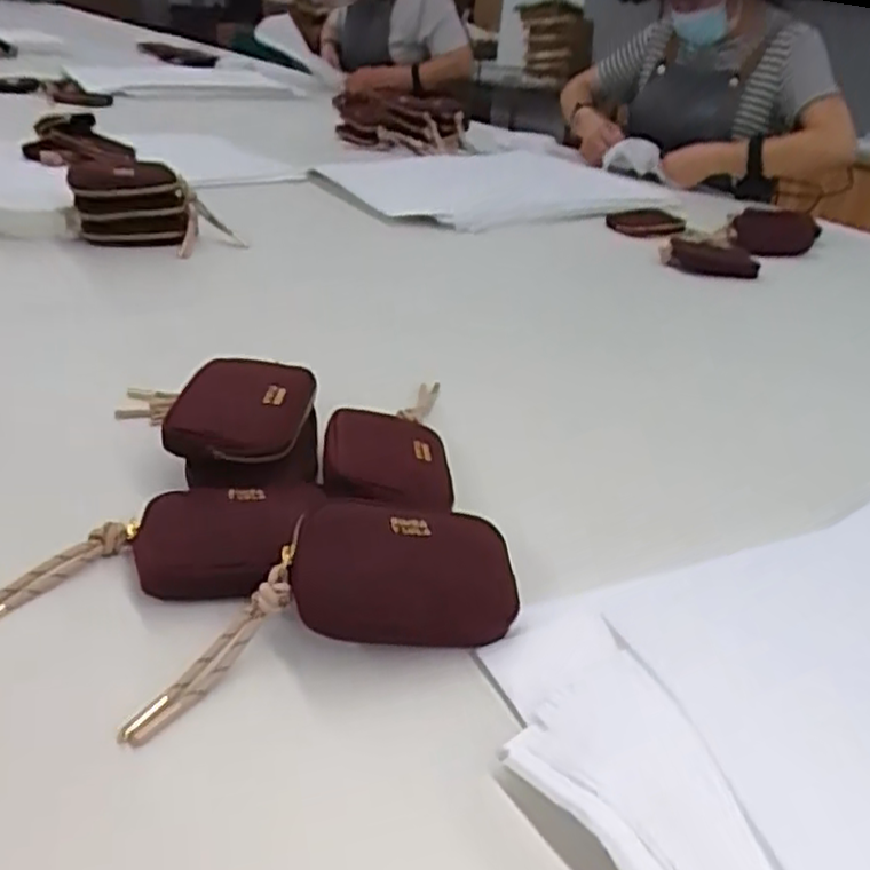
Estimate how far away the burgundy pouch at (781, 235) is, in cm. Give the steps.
Edges: (730, 226), (820, 232)
Physical span ≈ 13.2 cm
Apparent span = sqrt((820 - 730)^2 + (232 - 226)^2) = 90 px
Focal length ≈ 800 px
Distance from the camera = focal length * physical span / apparent span = 800 * 13.2 / 90 = 117.3 cm
